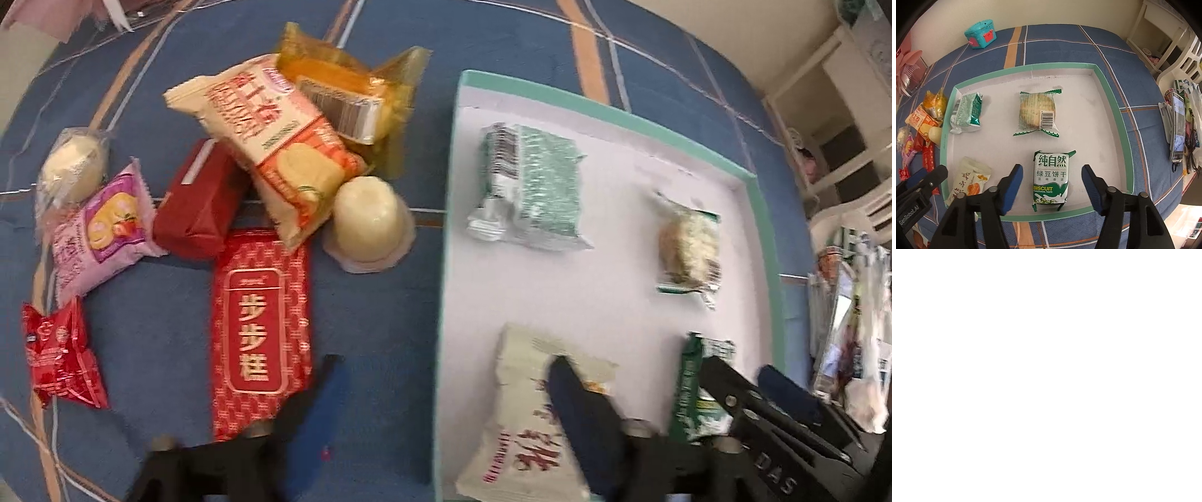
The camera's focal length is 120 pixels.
From the viewpoint of this photo, the point at (1048, 43) is 235 millimeters away.
The green biscuit pack at (1050, 180) and the green foil pack at (967, 112) sit about 157 millimeters from each other.
From the viewpoint, the shallow green-rimmed white tray at (1098, 98) is farther than the green foil pack at (967, 112) by approximately 44 millimeters.
The range from the camera to the green biscuit pack at (1050, 180) is 126 millimeters.
The point at (1122, 66) is farther from the camera than the cream pack at (968, 180) by 104 millimeters.
The depth of the point at (1002, 110) is 177 millimeters.
The estimated depth of the point at (1144, 184) from the camera is 148 millimeters.
In this image, the depth of the point at (1071, 206) is roughly 140 millimeters.
